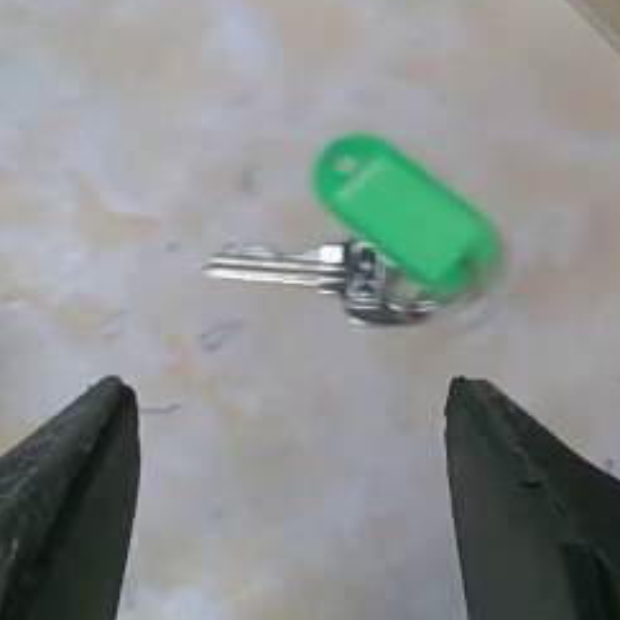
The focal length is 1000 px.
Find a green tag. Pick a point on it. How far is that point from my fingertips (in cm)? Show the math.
Where the fingertips would meet: at (298, 396), depth ≈ 14.9 cm
Green tag: at (371, 187), depth ≈ 23.4 cm
Ahead = object depth − fingertip depth = 23.4 − 14.9 = 8.5 cm
Right of the fingertips ≈ 1.5 cm
Down from the fingertips ≈ -3.7 cm
Total distance = √(ahead² + right² + down²) = √(8.5² + 1.5² + (-3.7)²) = 9.4 cm
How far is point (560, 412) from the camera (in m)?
0.22
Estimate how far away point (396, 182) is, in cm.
23.3
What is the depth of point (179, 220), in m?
0.24
